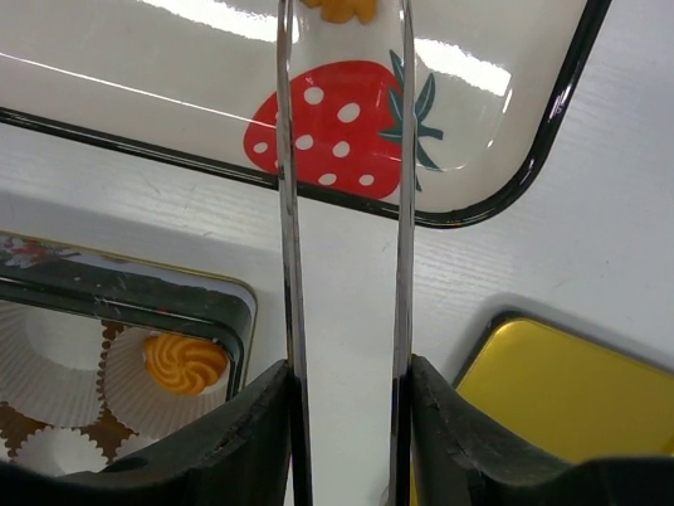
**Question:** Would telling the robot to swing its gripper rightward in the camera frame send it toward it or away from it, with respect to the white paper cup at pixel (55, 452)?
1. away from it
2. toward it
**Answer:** 1

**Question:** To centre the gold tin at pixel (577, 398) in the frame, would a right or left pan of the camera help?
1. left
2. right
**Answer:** 2

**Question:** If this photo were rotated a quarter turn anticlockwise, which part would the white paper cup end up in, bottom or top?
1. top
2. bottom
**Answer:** 2

